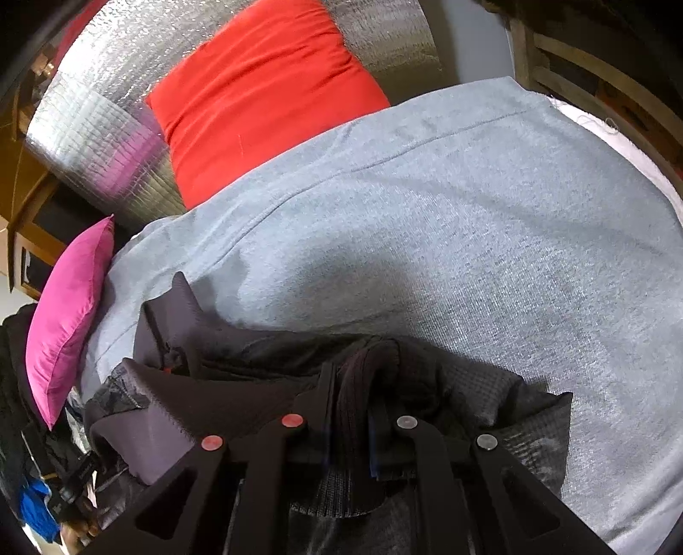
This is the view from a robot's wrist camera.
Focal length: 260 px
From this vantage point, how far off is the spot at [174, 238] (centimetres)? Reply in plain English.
The depth of the spot at [174, 238] is 31.4 centimetres.
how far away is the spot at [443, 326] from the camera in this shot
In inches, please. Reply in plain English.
Looking through the camera, the spot at [443, 326] is about 5.6 inches away.
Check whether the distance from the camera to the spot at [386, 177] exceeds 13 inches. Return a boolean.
False
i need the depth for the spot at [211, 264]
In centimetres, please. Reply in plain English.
The spot at [211, 264] has a depth from the camera of 27.9 centimetres.
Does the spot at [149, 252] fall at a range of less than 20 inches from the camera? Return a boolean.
True
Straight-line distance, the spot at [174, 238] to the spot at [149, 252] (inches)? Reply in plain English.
The straight-line distance between the spot at [174, 238] and the spot at [149, 252] is 1.9 inches.
